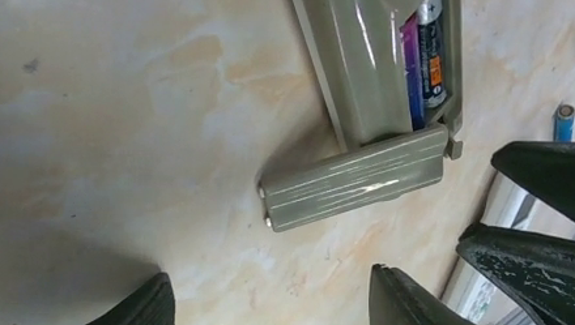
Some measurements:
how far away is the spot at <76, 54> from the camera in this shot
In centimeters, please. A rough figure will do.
Roughly 10cm.

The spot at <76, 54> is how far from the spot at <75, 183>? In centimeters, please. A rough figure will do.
Roughly 3cm.

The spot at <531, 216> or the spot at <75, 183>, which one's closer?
The spot at <75, 183>.

